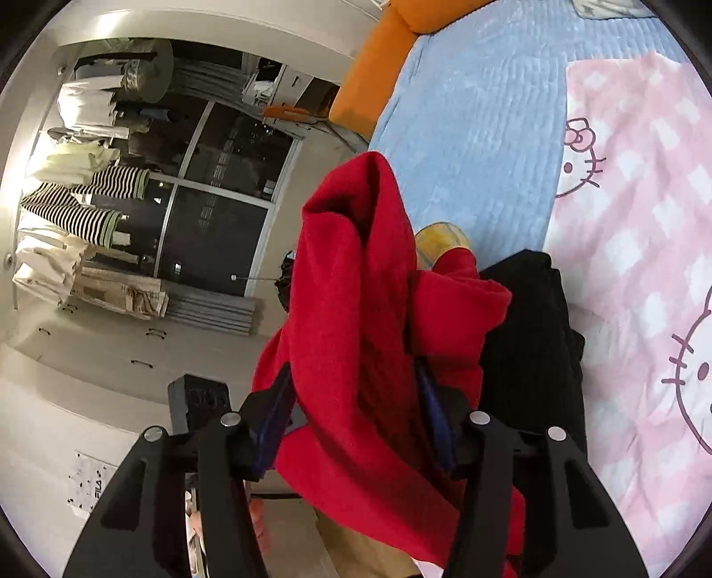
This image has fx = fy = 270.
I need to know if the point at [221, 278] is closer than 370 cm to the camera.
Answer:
Yes
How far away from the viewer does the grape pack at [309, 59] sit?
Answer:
No grape pack in view
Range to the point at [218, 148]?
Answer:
186 cm
